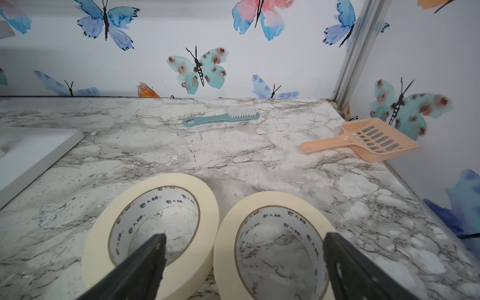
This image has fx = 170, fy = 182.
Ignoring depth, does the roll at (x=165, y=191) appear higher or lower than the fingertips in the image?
The roll at (x=165, y=191) is higher in the image.
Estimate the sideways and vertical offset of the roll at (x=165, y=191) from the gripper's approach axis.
To line the gripper up with the roll at (x=165, y=191) in its own frame, it should move 8.8 centimeters left and 4.0 centimeters down.
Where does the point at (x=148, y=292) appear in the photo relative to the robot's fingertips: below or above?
The point at (x=148, y=292) appears below the robot's fingertips in the photo.
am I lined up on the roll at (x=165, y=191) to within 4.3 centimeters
No.
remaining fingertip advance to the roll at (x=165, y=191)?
Measured along the approach axis, the fingertips are short of the roll at (x=165, y=191) by 9.1 centimeters.
